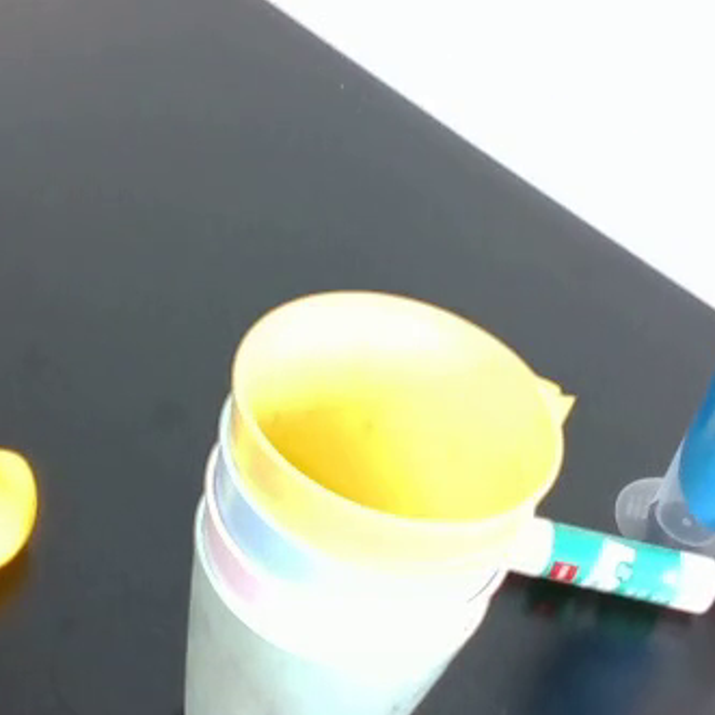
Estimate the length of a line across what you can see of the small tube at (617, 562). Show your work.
Physical span: about 1.9 cm
Edges: (610, 594), (623, 539)
Span in pixels = sqrt((623 - 610)^2 + (594 - 539)^2) = 57 px
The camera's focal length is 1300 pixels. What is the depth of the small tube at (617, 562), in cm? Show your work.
Distance from the camera = focal length * physical span / span in pixels = 1300 * 1.9 / 57 = 43.3 cm
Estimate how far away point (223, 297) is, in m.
0.506
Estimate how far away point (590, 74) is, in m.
0.597
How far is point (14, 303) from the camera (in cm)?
47.9
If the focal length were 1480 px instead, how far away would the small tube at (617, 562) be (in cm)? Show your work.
Distance from the camera = focal length * physical span / span in pixels = 1480 * 1.9 / 57 = 49.3 cm
